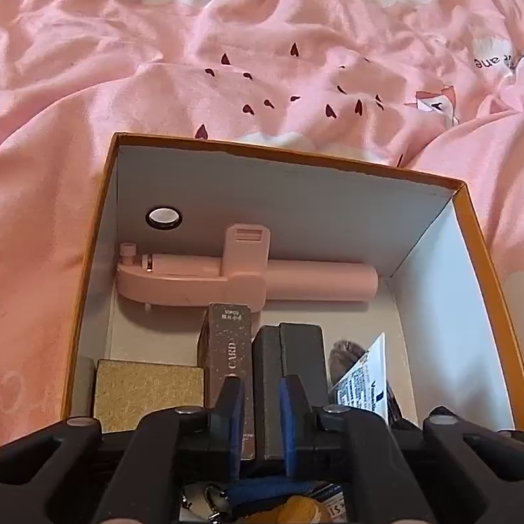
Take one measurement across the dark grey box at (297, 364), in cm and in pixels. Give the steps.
Actual span ≈ 2.2 cm
Edge pixels: (282, 366), (325, 361)
Apparent span = √((325 - 282)² + (366 - 361)²) = 43 px
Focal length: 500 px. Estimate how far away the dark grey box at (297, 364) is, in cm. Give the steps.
Depth = focal length × actual span / apparent span = 500 × 2.2 / 43 = 25.6 cm
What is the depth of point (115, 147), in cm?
24.0
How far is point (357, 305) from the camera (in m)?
0.355
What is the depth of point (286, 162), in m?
0.270
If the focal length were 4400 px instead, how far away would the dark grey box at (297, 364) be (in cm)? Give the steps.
Depth = focal length × actual span / apparent span = 4400 × 2.2 / 43 = 225.1 cm
